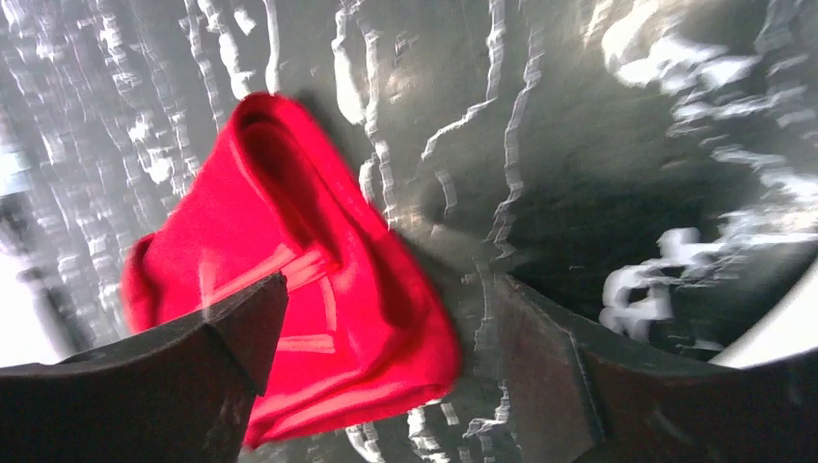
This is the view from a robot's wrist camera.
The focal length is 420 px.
the bright red creased cloth napkin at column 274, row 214 lateral side relative to the gripper: left
forward gap from fingertips along the tool axis to the bright red creased cloth napkin (cm): 3.4
